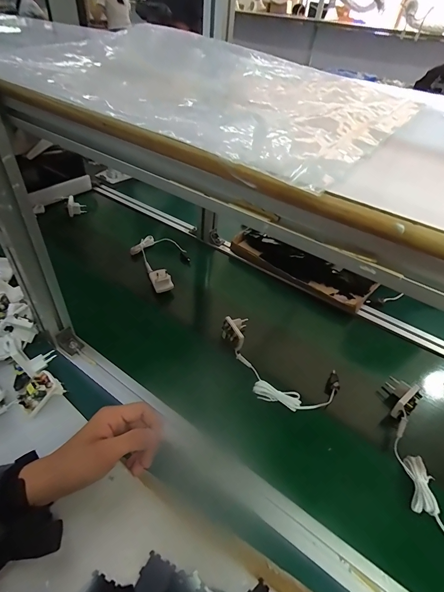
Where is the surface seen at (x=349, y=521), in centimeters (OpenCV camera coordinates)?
(25.5, 45.1, 63.7)

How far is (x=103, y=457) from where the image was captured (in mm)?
339

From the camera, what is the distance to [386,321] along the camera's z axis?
0.694 metres

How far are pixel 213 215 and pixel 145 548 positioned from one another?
0.667 metres

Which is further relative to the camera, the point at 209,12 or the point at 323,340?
the point at 323,340

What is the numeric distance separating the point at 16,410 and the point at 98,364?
0.134 meters

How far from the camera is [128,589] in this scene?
13.29 inches

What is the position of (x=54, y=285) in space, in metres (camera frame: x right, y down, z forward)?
(-0.291, -0.018, 0.552)

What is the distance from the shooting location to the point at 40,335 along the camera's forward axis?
57.6 centimetres

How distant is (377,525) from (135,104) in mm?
889

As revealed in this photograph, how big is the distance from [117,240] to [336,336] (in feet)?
2.618

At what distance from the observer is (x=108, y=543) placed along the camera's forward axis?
364 mm

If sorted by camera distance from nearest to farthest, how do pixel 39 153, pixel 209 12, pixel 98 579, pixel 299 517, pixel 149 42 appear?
pixel 98 579 < pixel 299 517 < pixel 149 42 < pixel 209 12 < pixel 39 153

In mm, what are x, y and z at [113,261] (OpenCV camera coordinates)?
(-364, -115, 1066)

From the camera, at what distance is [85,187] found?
1.012 m

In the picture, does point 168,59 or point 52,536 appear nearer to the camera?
point 52,536

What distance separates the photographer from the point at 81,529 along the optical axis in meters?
0.368

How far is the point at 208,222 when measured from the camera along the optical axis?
81.9 cm

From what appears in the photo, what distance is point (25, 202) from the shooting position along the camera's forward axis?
43.0cm

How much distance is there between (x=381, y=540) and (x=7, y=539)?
628 millimetres

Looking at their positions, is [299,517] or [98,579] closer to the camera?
[98,579]

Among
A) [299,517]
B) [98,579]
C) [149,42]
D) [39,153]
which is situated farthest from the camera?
[39,153]

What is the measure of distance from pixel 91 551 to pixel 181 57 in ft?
2.298
